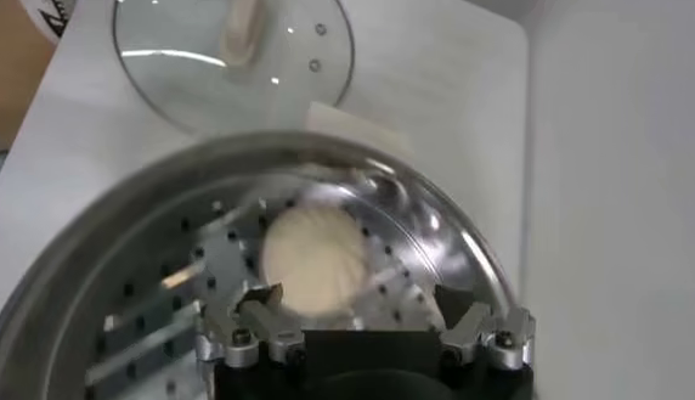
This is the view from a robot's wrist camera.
the baozi near <310, 257> / the steamer near <95, 277> distance ... 13.0 cm
the spot at pixel <407, 120> / the spot at pixel <52, 300> distance ... 42.6 cm
the spot at pixel <523, 257> / the spot at pixel <152, 168> distance ... 47.3 cm
the spot at pixel <306, 202> / the spot at pixel <425, 18> distance ... 40.8 cm
depth order the spot at pixel <527, 135> vs the steamer near <95, 277> - farther ... the spot at pixel <527, 135>
the baozi near <310, 257> z distance from camera ... 25.0 cm
distance from camera to the spot at pixel <425, 18> ... 57.4 cm
depth at the spot at pixel <407, 120> ... 52.3 cm
